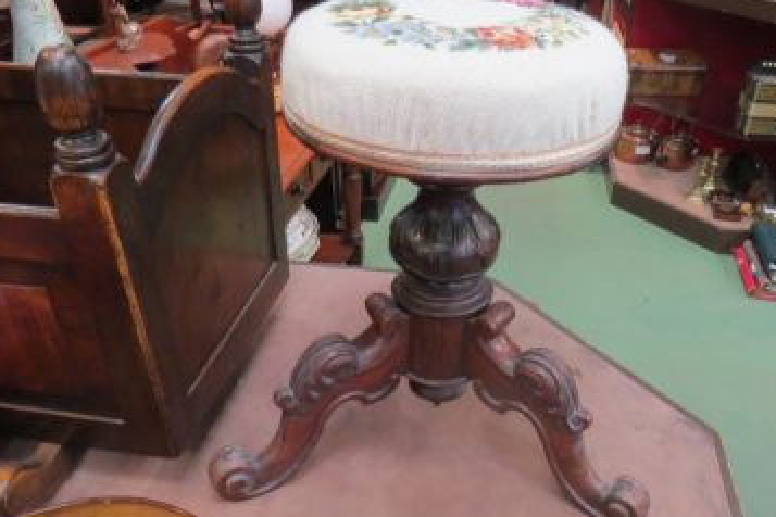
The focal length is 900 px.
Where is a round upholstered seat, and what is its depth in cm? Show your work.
Pixel: (453, 83)
Endpoints: (283, 70), (622, 96)
Apparent size = sqrt((622 - 283)**2 + (96 - 70)**2) = 340 px
Real size ~ 32.1 cm
Depth = focal length * real size / apparent size = 900 * 32.1 / 340 = 85.0 cm
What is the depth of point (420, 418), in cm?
119.3
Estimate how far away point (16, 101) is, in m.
1.154
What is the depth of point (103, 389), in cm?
98.2
